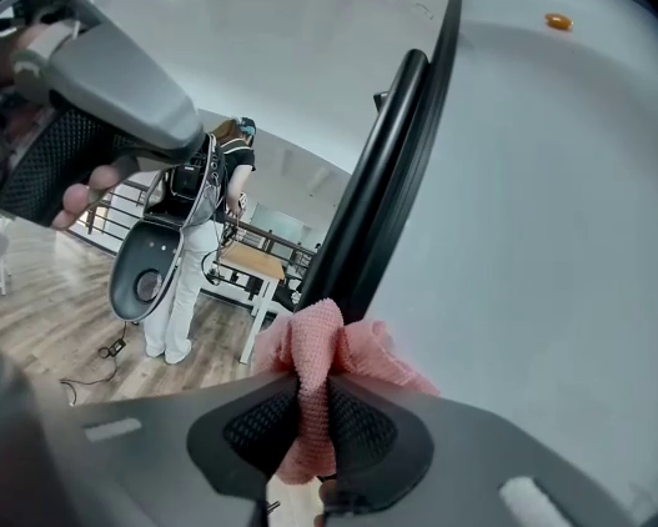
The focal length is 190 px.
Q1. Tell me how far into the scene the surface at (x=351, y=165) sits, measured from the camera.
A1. 2.38 m

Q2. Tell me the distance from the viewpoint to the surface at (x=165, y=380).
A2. 0.72 m

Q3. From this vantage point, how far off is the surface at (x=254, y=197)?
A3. 7.23 m

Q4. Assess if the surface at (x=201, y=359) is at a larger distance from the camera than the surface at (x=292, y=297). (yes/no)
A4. no

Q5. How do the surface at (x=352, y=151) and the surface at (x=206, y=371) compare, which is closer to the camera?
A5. the surface at (x=206, y=371)

